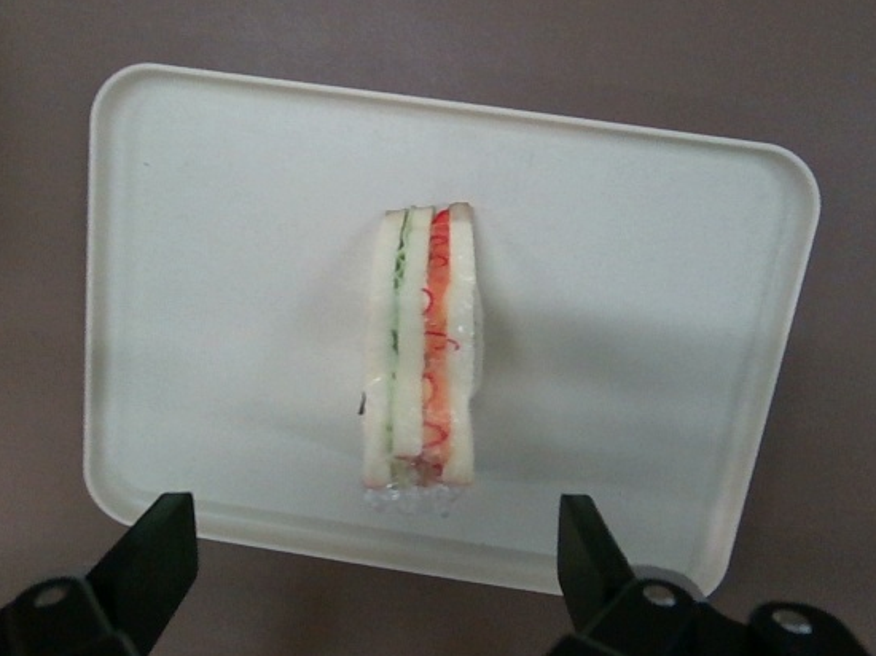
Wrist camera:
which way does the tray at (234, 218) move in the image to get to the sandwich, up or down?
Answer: down
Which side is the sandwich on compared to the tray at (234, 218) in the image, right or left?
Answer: right
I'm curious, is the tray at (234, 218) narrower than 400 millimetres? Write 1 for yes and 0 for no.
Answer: 1
